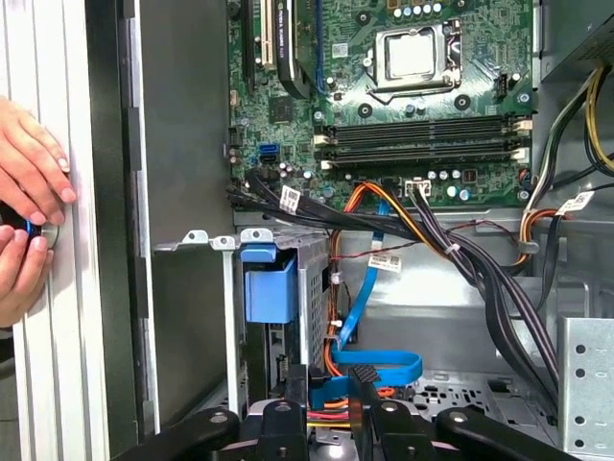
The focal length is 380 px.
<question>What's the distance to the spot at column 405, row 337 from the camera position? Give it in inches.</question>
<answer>Estimated at 13.2 inches.</answer>
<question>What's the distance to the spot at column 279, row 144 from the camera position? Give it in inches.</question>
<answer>Estimated at 13.1 inches.</answer>
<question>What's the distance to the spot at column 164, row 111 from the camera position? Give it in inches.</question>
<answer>Estimated at 9.6 inches.</answer>
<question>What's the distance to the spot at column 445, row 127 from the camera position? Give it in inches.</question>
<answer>Estimated at 11.5 inches.</answer>
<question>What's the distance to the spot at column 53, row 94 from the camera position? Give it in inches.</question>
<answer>Estimated at 16.3 inches.</answer>
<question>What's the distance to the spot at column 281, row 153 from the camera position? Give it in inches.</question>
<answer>Estimated at 13.1 inches.</answer>
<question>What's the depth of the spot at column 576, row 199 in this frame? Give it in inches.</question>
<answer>Looks like 8.7 inches.</answer>
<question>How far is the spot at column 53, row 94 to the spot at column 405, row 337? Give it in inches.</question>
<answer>approx 17.6 inches</answer>
